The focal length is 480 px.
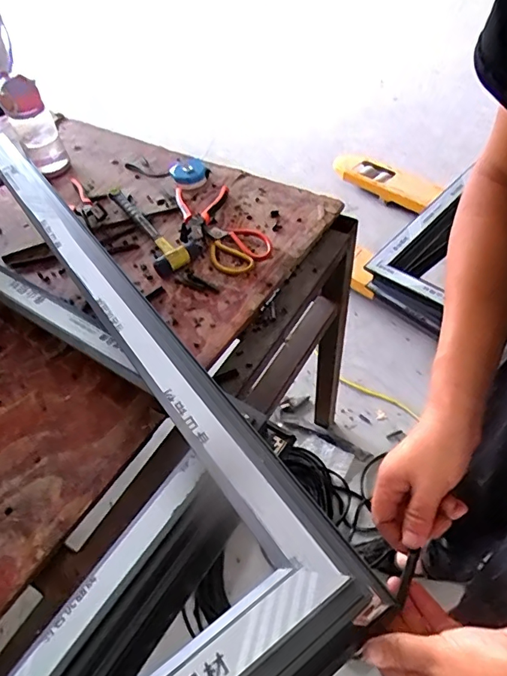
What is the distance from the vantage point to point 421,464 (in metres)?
0.395

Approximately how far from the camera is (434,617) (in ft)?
1.280

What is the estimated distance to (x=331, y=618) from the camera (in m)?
0.332

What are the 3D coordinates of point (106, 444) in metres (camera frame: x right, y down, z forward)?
(-0.183, 0.132, 0.591)

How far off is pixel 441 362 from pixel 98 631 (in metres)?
0.375

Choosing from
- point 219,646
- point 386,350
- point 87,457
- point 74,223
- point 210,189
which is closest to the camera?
point 219,646

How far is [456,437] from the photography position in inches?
15.37

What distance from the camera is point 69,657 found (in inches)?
15.43

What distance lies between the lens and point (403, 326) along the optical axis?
5.270 ft

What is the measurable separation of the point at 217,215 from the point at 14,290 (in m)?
0.374

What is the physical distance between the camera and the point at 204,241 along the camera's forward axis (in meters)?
0.818

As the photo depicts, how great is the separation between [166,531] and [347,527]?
879mm

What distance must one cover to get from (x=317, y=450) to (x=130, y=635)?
0.957 metres

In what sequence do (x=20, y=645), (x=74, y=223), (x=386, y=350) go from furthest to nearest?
(x=386, y=350) → (x=74, y=223) → (x=20, y=645)

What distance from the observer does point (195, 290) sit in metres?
0.756

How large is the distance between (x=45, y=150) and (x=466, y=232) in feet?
2.863

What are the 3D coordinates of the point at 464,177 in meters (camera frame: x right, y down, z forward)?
(0.686, -0.523, 1.546)

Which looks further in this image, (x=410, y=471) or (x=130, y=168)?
(x=130, y=168)

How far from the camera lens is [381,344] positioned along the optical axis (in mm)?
1565

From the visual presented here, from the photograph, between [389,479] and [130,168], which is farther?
[130,168]

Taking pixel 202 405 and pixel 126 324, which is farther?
pixel 126 324

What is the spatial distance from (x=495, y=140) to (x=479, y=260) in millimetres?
99

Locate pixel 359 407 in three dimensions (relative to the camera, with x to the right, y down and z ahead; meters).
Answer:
(0.322, 0.210, 1.447)
